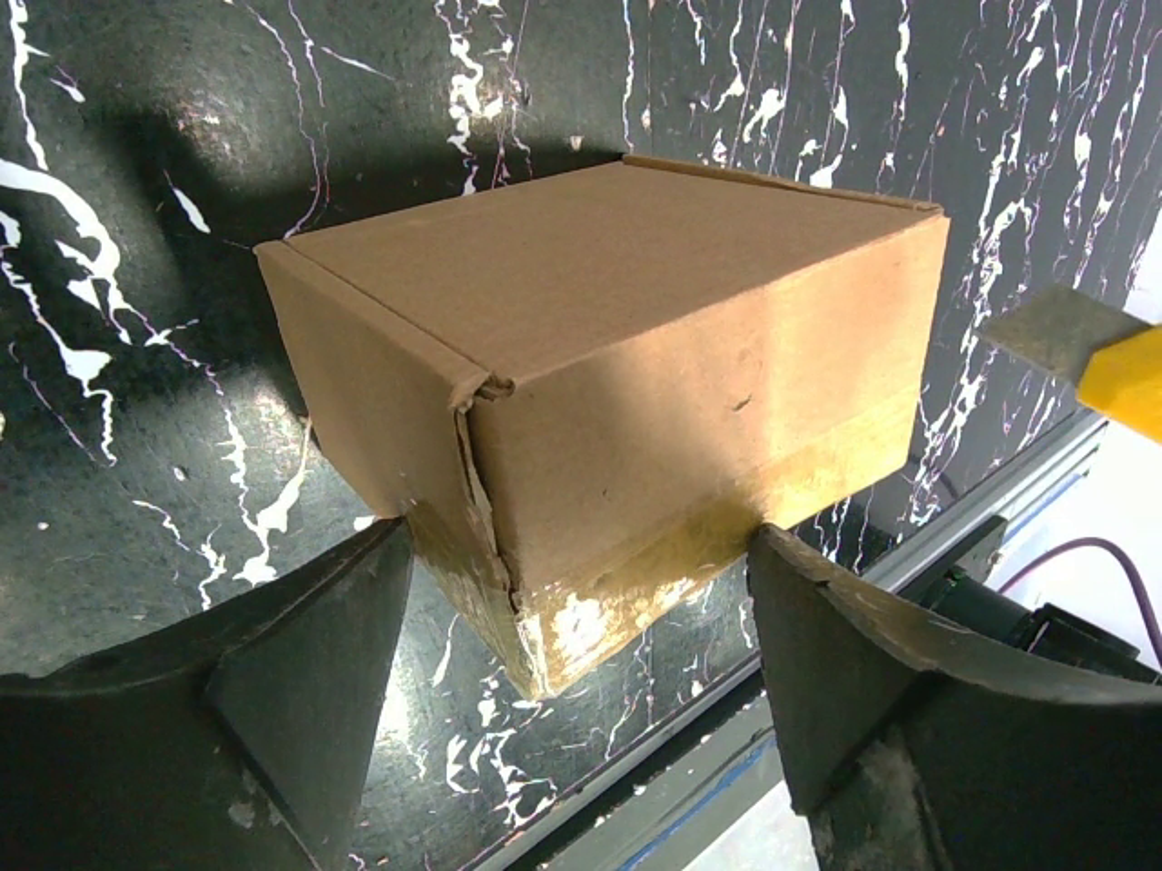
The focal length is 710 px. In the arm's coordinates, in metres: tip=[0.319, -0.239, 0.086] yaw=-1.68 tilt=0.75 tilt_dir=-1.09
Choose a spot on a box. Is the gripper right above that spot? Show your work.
Box: at (600, 371)
Spot straight below the gripper: (574, 533)
Gap right in the image ≈ -0.015 m (measured parallel to the ground, though from here the point appears right of the landing spot)
Gap up in the image ≈ 0.049 m
Image right, in the arm's axes = (cos(yaw), sin(yaw)) = (cos(-1.68), sin(-1.68)) = (-0.109, -0.994)
Image up, in the arm's axes = (-sin(yaw), cos(yaw)) = (0.994, -0.109)
Move = gap right × image right + gap up × image up = -0.015 × (-0.109, -0.994) + 0.049 × (0.994, -0.109) = (0.050, 0.010) m
Goal = tip + move = (0.319, -0.239) + (0.050, 0.010) = (0.369, -0.229) m
Distance to move = √(0.050² + 0.010²) = 0.051 m
Lined up (within 0.02 m)? 0.051 ≥ 0.02, so no
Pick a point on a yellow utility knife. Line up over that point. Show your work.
Yellow utility knife: at (1086, 343)
Spot straight below the gripper: (574, 533)
Gap right in the image ≈ 0.074 m
Gap up in the image ≈ 0.043 m
Image right, in the arm's axes = (cos(yaw), sin(yaw)) = (cos(-1.68), sin(-1.68)) = (-0.109, -0.994)
Image up, in the arm's axes = (-sin(yaw), cos(yaw)) = (0.994, -0.109)
Move = gap right × image right + gap up × image up = 0.074 × (-0.109, -0.994) + 0.043 × (0.994, -0.109) = (0.035, -0.078) m
Goal = tip + move = (0.319, -0.239) + (0.035, -0.078) = (0.354, -0.317) m
Distance to move = √(0.035² + (-0.078)²) = 0.085 m
Already lined up (within 0.02 m)? 0.085 ≥ 0.02, so no
